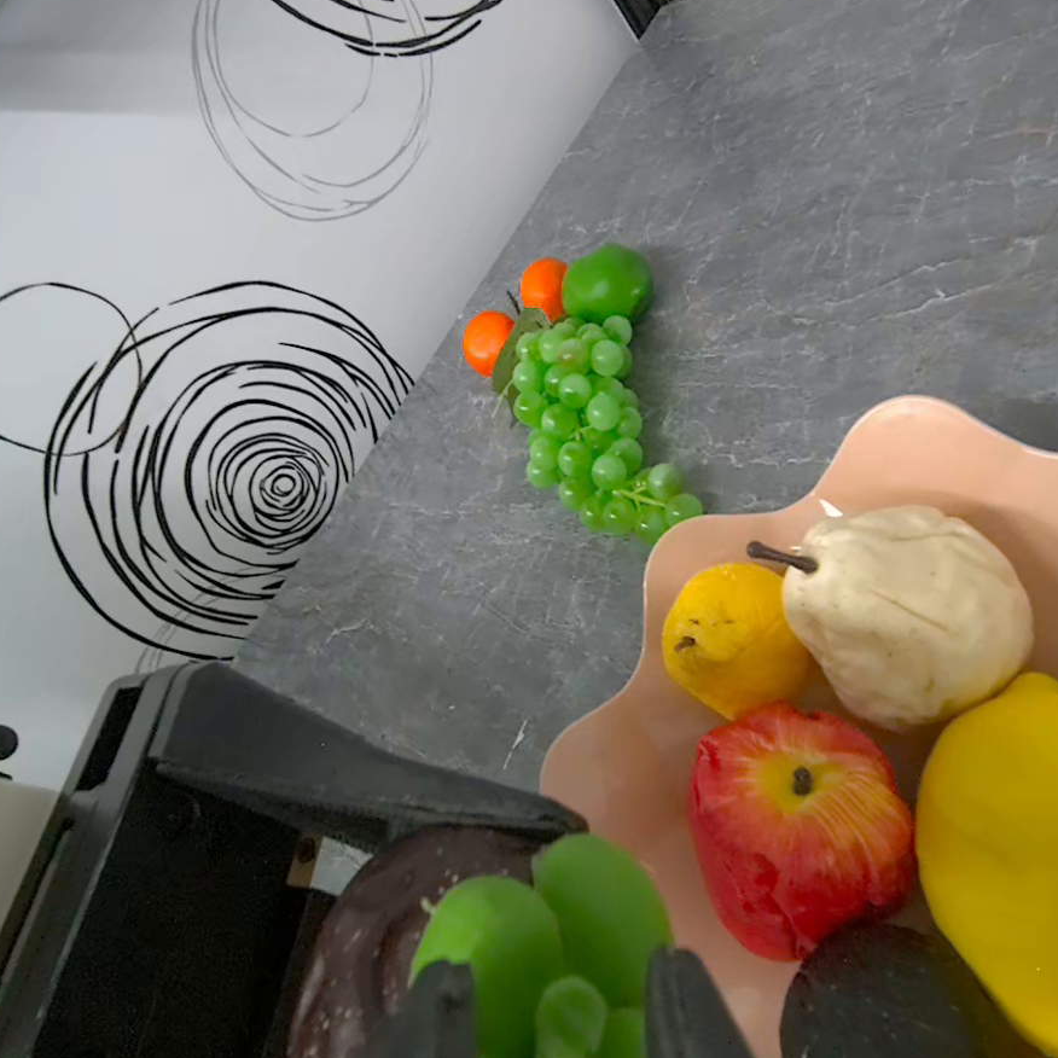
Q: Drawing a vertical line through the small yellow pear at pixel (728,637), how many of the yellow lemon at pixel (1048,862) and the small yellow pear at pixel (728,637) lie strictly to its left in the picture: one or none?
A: none
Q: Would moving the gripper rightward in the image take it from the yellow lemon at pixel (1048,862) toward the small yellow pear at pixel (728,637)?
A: no
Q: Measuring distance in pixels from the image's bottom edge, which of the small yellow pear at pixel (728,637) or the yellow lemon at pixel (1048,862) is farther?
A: the small yellow pear
